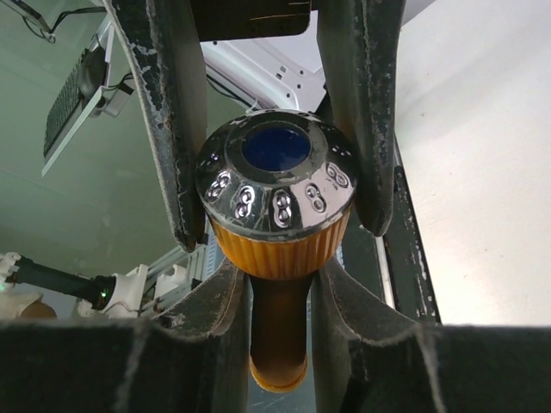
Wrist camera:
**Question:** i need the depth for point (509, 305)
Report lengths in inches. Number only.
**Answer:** 14.2

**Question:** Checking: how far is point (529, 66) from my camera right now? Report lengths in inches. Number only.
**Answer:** 17.6

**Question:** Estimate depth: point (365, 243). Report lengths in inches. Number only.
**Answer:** 20.7

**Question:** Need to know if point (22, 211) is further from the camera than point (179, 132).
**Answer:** Yes

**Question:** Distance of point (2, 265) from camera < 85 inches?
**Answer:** Yes

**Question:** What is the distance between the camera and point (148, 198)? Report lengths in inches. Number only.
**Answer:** 64.8

